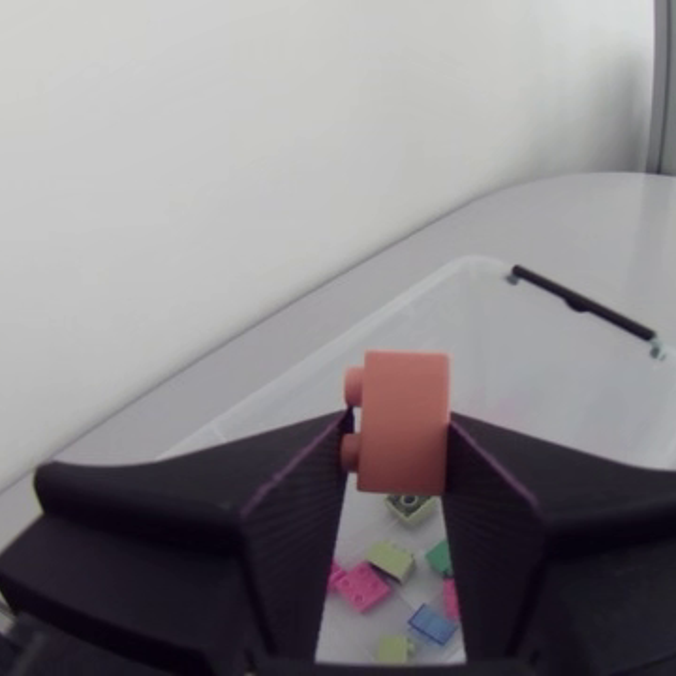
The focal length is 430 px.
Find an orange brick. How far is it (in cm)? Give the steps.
Location: (400, 423)
Edges: (392, 495), (400, 352)
Size in pixels = √((400 − 392)² + (495 − 352)²) = 143 px
Actual size ≈ 3.4 cm
Distance = focal length × actual size / size in pixels = 430 × 3.4 / 143 = 10.2 cm
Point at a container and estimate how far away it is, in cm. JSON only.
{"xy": [616, 376], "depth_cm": 24.0}
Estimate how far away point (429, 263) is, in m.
0.610
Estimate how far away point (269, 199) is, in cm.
51.4
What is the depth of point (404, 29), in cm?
51.2
